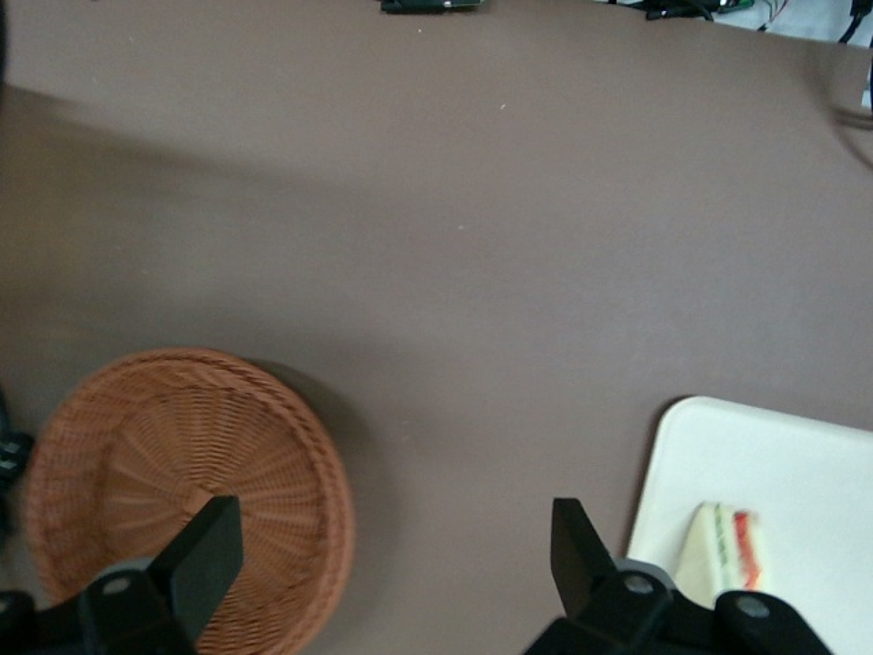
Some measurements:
Query: How far must I translate sideways so my jaws align with the basket at (184, 497)? A rough figure will do.
Result: 9in left
Query: In this picture, how far from the camera is the basket at (184, 497)? A rough figure will do.
Result: about 19in
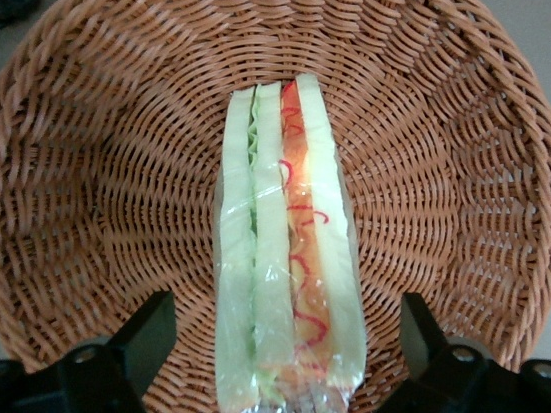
Query: How far must I translate sideways so my jaws align with the basket at (117, 132)? A rough figure will do.
Result: 4in left
Query: In this picture, how far from the camera is the basket at (117, 132)? A rough figure will do.
Result: about 9in
